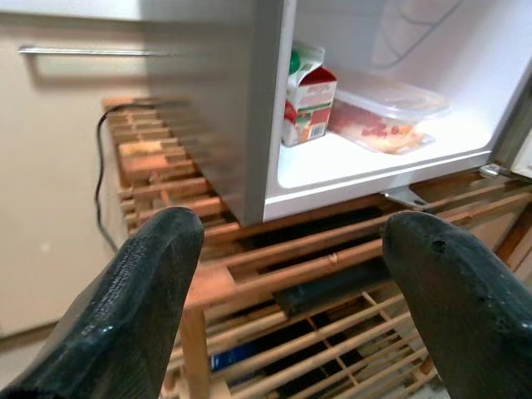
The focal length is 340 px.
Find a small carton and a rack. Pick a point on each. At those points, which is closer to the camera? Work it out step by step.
Small carton: pixel (311, 87), depth ~ 37.1 cm
Rack: pixel (217, 307), depth ~ 25.4 cm
Comparison: 25.4 < 37.1
Answer: rack
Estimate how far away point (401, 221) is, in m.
0.095
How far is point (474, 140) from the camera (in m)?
0.482
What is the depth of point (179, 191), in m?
0.375
